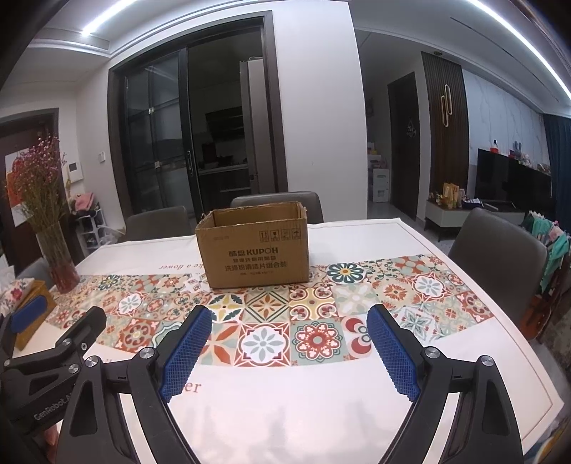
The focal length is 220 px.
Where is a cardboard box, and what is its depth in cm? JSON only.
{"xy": [248, 245], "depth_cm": 44.5}
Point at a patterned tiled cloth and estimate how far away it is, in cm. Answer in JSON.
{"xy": [312, 323], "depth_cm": 38.0}
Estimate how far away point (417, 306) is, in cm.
37.8
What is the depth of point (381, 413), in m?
0.21
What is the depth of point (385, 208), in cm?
330.9
